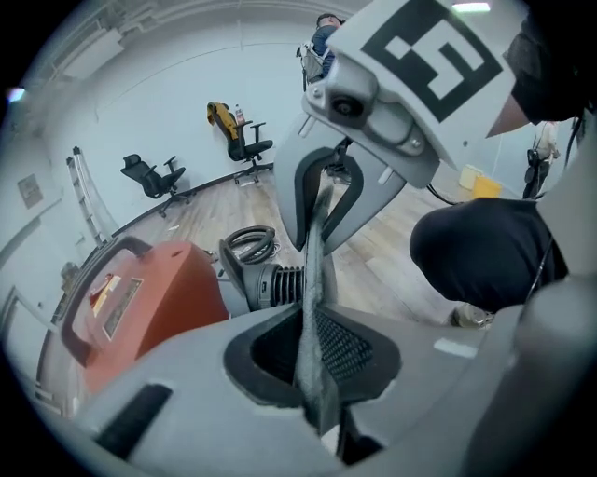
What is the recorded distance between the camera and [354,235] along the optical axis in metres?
0.754

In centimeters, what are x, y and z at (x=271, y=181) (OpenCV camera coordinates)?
(-38.8, -69.9, 169.3)

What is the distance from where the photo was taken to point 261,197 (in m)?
1.335

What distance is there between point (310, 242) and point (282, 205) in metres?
0.042

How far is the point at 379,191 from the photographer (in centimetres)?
9.7

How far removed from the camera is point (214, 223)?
42.91 inches

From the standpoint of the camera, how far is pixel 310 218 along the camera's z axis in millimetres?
138

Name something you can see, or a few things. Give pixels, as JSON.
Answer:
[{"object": "grey dust bag", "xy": [315, 271]}]

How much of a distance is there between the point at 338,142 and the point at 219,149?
262.5cm

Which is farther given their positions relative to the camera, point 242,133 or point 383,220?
point 242,133

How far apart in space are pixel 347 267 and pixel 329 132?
1.929 feet

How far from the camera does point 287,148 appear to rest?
0.325ft

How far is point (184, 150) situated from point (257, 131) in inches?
48.68

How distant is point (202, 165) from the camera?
1904 millimetres

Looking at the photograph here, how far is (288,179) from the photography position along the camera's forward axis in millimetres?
110

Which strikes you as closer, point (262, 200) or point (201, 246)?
point (201, 246)

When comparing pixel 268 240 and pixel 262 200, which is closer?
pixel 268 240

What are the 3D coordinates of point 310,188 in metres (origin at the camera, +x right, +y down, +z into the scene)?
(0.007, -0.044, 0.127)
